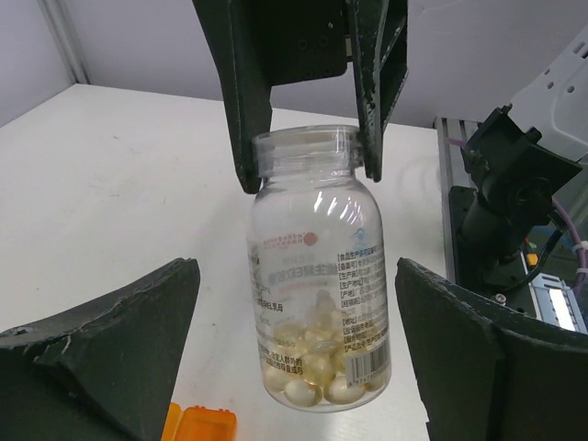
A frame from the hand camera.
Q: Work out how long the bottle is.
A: approximately 0.092 metres
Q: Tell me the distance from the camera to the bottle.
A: approximately 0.113 metres
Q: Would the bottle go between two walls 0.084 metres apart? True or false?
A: true
